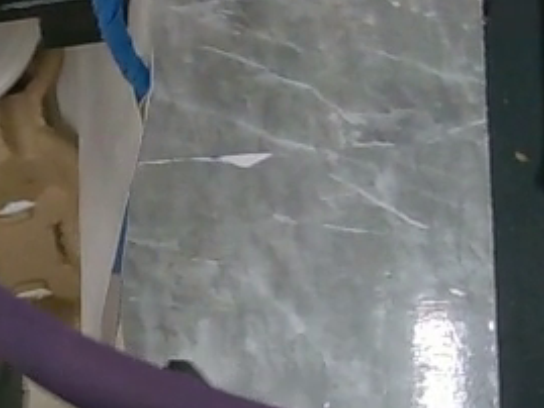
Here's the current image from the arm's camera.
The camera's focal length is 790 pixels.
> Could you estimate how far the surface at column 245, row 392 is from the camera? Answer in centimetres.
~38.9 cm.
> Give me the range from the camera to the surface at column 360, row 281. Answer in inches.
~15.6 in.
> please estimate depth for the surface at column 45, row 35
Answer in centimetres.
~18.0 cm.
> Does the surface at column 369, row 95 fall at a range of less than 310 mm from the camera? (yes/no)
No.
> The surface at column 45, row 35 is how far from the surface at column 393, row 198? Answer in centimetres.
~24.9 cm.
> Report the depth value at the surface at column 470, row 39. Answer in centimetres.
~41.0 cm.
